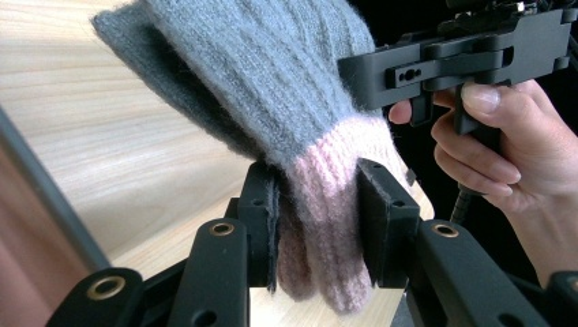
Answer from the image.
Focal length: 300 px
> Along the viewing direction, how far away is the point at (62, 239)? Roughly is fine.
Roughly 11 cm
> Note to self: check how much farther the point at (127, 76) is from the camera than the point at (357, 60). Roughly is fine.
Roughly 14 cm
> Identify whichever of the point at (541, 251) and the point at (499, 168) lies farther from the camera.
The point at (541, 251)
